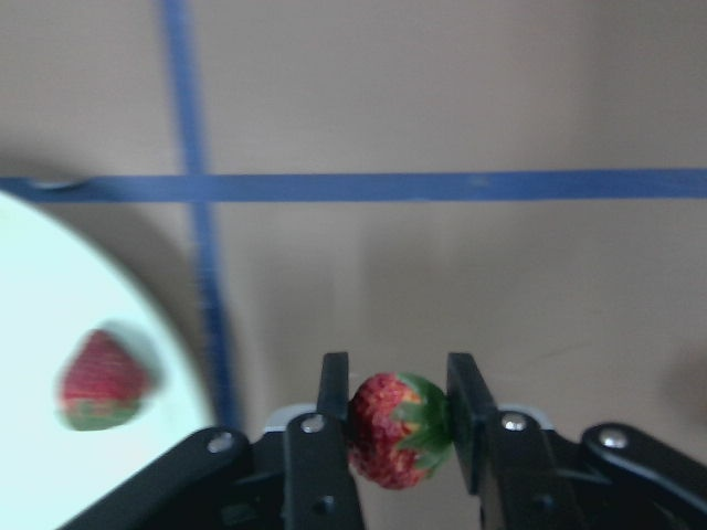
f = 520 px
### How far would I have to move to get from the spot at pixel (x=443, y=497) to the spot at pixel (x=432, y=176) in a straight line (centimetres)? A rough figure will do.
roughly 13 cm

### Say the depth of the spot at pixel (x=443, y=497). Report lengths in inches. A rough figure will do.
roughly 8 in

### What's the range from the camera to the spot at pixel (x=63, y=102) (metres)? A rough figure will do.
roughly 0.18 m

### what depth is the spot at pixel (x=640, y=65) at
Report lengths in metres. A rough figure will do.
roughly 0.16 m

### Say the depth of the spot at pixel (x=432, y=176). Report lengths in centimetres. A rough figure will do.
roughly 18 cm

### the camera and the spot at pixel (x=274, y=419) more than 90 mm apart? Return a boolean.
true

